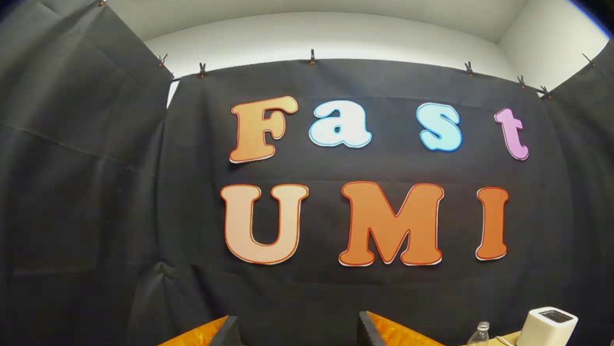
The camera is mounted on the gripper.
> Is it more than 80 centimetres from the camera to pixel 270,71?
Yes.
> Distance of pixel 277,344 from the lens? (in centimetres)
The depth is 69.8 centimetres.
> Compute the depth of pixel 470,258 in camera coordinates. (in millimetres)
The depth is 729 millimetres.
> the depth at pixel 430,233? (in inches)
Its depth is about 30.5 inches.
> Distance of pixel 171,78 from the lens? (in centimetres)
Around 123.8 centimetres.
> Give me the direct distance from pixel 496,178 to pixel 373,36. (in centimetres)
Straight line: 198.8 centimetres.
